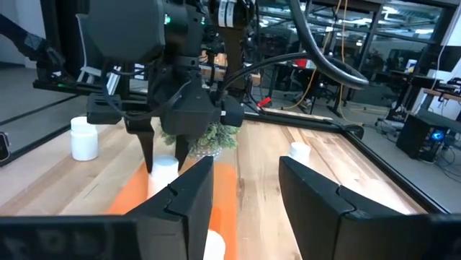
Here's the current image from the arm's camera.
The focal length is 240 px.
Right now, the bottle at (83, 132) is 0.384 meters from the gripper tips.
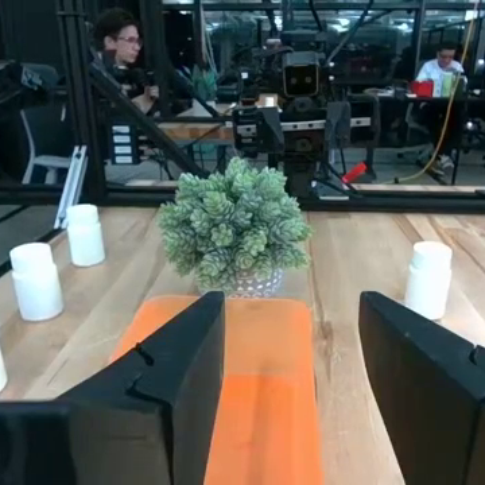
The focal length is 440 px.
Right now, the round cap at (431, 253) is 0.351 meters from the gripper tips.
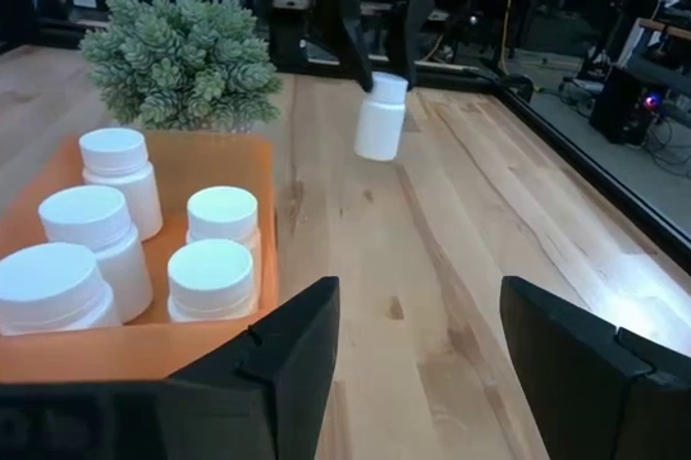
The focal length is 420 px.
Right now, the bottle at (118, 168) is 0.241 meters from the gripper tips.
